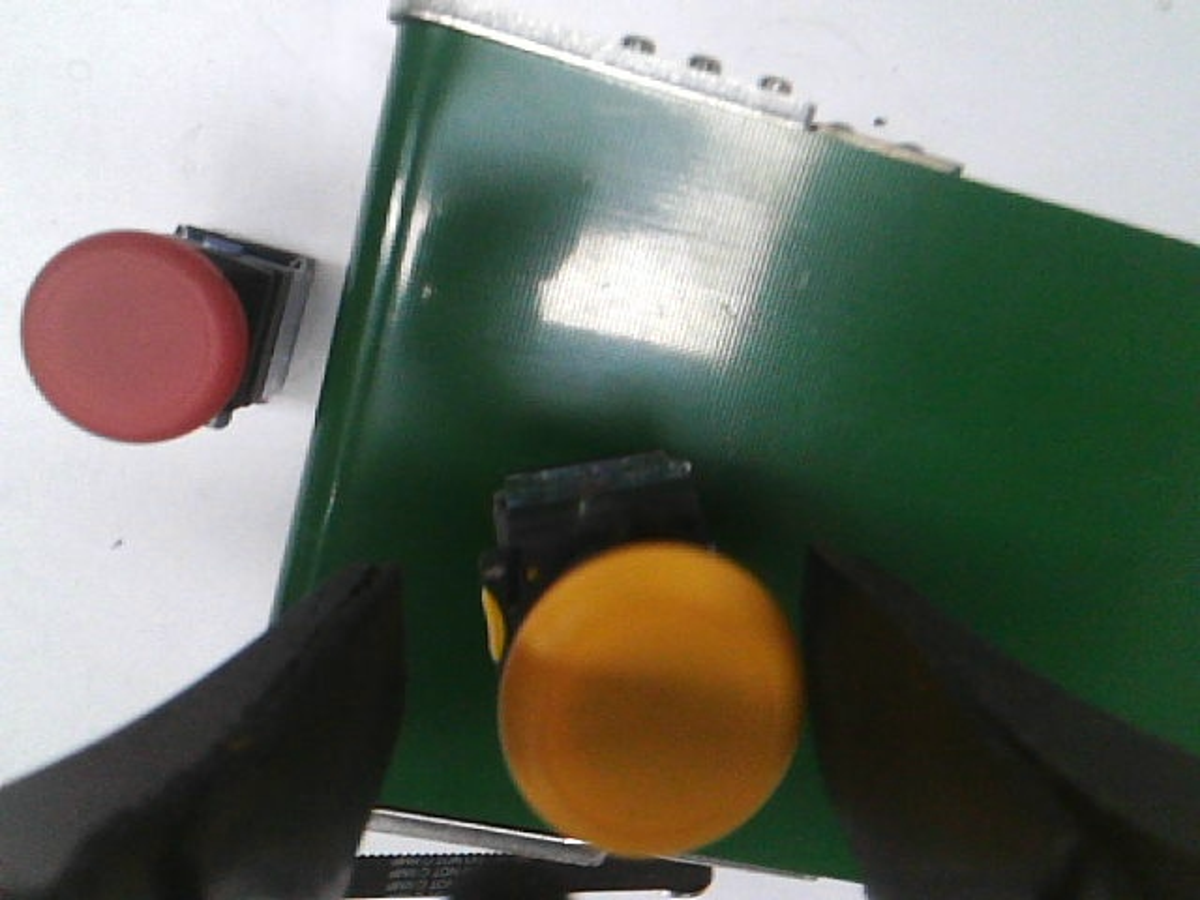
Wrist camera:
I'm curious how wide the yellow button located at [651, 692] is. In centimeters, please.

It measures about 4.0 centimeters.

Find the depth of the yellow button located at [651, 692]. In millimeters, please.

The camera is 119 millimeters from the yellow button located at [651, 692].

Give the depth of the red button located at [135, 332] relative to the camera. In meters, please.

Around 0.167 meters.

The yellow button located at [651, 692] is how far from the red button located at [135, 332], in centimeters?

roughly 11.4 centimeters

